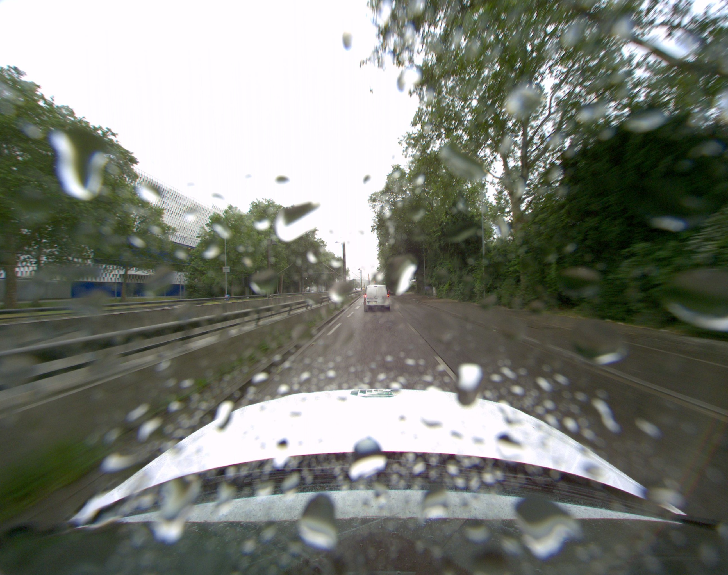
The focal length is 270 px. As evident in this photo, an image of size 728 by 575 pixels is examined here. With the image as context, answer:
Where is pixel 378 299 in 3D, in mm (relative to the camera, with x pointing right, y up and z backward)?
(605, -851, -17201)

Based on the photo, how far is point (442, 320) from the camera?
12.7 m

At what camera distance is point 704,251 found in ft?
23.0

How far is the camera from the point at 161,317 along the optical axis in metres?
13.3

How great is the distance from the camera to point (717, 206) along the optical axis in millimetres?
7198

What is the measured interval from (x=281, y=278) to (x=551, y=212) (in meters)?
66.0

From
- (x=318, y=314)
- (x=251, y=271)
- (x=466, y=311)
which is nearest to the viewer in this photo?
(x=318, y=314)

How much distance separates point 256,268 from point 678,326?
5679 cm

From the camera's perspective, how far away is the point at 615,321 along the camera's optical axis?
1013 centimetres

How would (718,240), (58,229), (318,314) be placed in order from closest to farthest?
(718,240)
(318,314)
(58,229)

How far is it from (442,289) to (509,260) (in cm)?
1643

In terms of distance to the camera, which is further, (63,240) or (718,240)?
(63,240)

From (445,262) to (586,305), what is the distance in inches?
1100

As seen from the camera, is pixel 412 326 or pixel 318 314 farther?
pixel 318 314

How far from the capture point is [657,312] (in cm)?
865

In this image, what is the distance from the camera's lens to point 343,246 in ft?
91.5

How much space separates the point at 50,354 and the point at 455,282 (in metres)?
31.1

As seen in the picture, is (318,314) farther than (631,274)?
Yes

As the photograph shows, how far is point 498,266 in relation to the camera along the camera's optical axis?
2032 cm

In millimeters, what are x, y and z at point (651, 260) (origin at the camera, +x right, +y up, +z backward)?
(8596, 761, -8296)

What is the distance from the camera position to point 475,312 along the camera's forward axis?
1499 cm

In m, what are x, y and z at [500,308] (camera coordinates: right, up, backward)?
(7.91, -1.37, -16.38)

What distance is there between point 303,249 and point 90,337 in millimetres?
67167
